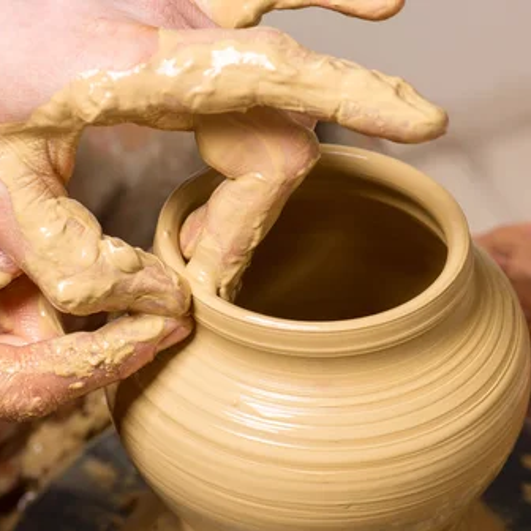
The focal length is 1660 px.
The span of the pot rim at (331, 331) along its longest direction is eight centimetres.
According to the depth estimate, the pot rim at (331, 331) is forty-four centimetres from the camera.
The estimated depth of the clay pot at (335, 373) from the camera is forty-five centimetres.
